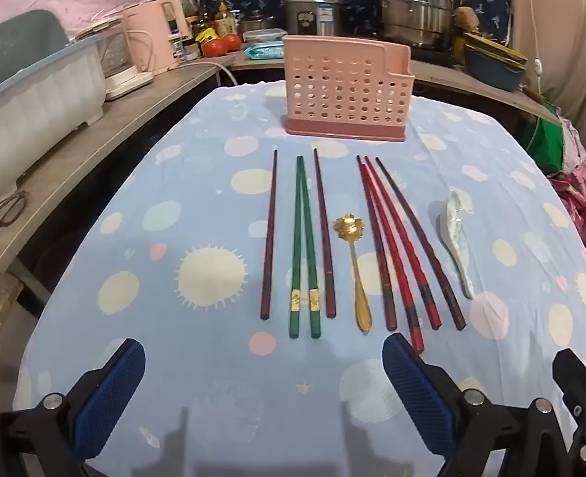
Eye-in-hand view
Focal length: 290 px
- What distance is point (384, 402) from the camera at?
[A] 58 millimeters
[B] 171 millimeters
[C] 99 millimeters
- B
- Check: point (170, 408) nearer than 300 millimeters to camera?
[A] Yes
[B] No
- A
- Along the viewing direction, how far away is point (163, 149)?
[A] 241 millimeters
[B] 403 millimeters
- B
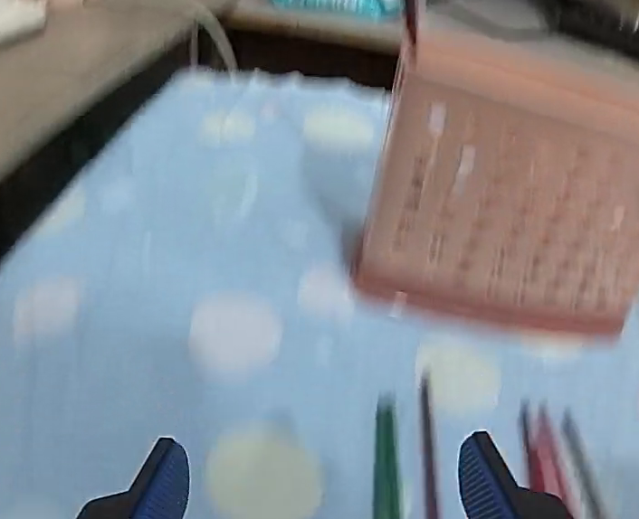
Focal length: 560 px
- What distance is point (567, 467) from the camera at?
[A] 254 millimeters
[B] 169 millimeters
- A
- Check: point (471, 303) nearer than 180 millimeters to camera?
[A] Yes
[B] No
- B
- Along the viewing direction, how far away is point (117, 356)?
[A] 136 millimeters
[B] 548 millimeters
[C] 273 millimeters
- C
